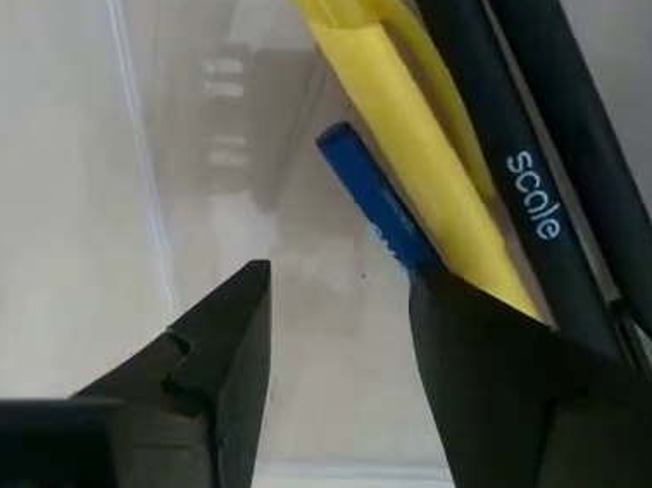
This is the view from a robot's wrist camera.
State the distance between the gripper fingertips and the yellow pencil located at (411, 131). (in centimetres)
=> 3.2
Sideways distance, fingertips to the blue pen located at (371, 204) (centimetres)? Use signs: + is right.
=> 0.4
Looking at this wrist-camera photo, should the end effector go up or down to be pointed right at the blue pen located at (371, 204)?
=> up
